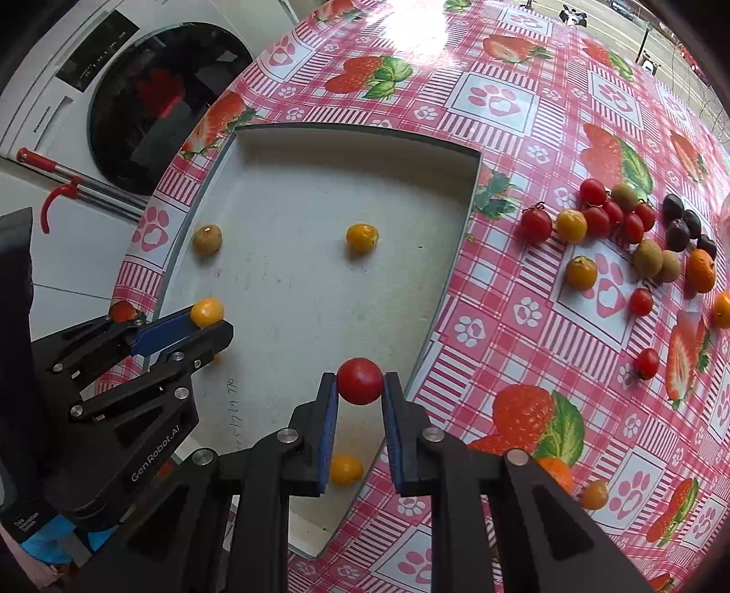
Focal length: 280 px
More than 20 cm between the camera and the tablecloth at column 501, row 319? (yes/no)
no

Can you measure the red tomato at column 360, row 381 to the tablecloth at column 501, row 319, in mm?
105 mm

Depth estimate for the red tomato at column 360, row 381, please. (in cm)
11.1 cm

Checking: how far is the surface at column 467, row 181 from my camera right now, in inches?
6.6 in

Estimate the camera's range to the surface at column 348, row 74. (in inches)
8.7 in

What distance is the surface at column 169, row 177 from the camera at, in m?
0.204 m

